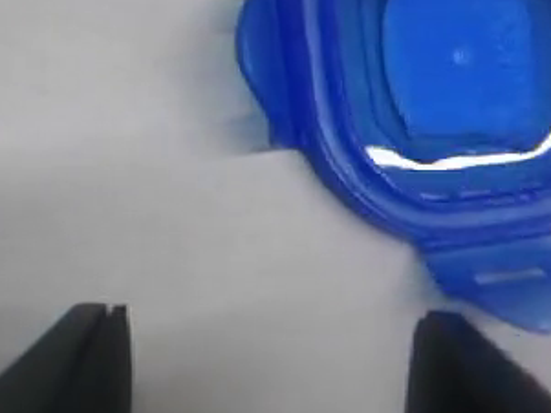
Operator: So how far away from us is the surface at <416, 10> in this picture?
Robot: Roughly 197 millimetres from the viewpoint.
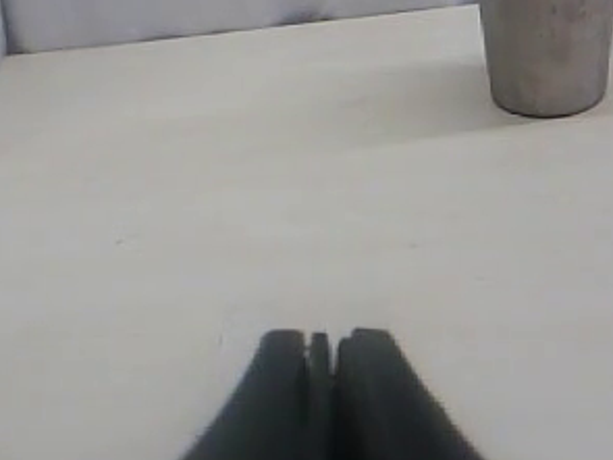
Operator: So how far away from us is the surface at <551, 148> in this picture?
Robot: Roughly 517 millimetres from the viewpoint.
